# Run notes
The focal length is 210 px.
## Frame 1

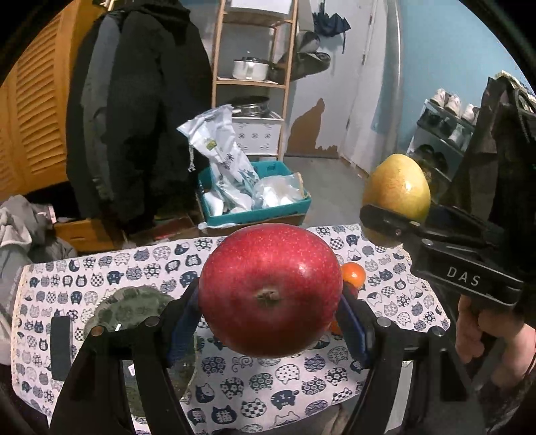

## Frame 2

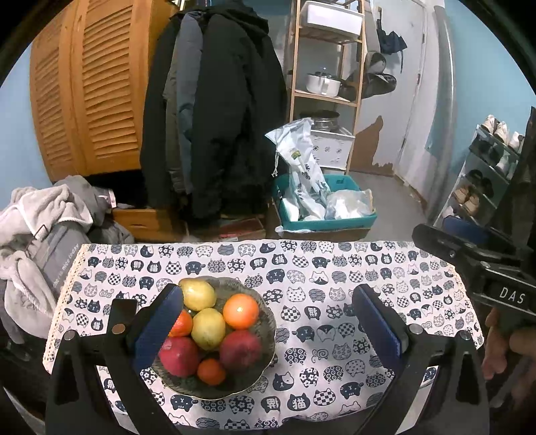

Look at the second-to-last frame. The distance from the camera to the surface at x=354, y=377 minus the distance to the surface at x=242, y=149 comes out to -0.530 metres.
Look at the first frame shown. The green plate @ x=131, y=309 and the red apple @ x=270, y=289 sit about 0.403 metres from each other.
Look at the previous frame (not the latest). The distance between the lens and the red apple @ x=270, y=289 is 0.078 metres.
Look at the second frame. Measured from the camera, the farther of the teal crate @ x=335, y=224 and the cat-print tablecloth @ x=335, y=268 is the teal crate.
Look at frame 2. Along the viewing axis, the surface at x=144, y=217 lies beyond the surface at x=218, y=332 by 0.521 metres.
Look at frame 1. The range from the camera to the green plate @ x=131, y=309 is 0.328 metres.
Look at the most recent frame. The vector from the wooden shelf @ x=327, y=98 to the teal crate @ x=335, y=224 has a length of 0.514 metres.
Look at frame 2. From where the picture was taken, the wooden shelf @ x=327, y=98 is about 0.691 metres away.
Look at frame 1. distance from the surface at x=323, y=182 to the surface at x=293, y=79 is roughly 0.909 metres
